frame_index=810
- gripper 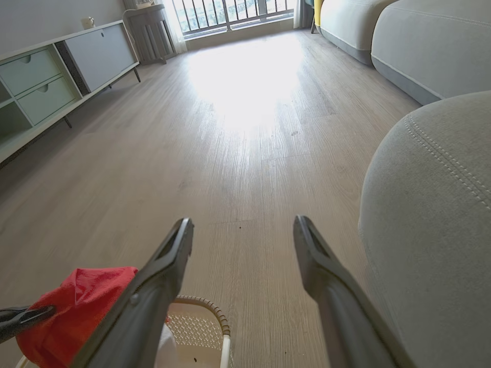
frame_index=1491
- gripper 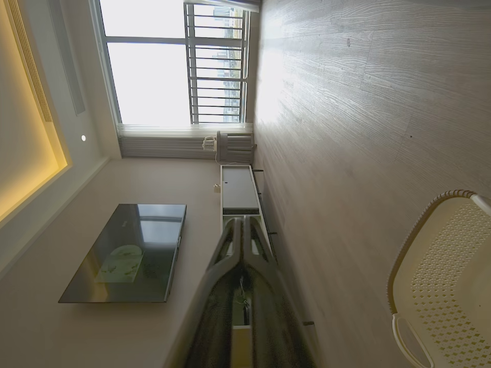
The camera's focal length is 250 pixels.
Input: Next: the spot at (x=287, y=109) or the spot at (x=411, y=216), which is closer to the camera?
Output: the spot at (x=411, y=216)
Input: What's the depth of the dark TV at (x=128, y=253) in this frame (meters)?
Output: 1.915 meters
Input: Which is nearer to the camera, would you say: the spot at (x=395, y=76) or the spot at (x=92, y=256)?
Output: the spot at (x=395, y=76)
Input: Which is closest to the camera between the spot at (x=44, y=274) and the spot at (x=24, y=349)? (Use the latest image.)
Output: the spot at (x=24, y=349)
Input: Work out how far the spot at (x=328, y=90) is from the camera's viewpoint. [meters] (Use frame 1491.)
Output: 1.137 meters
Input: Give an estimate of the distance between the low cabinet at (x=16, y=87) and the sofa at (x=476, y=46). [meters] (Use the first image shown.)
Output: 1.704 meters
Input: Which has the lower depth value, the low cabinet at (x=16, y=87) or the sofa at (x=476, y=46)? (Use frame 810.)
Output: the sofa
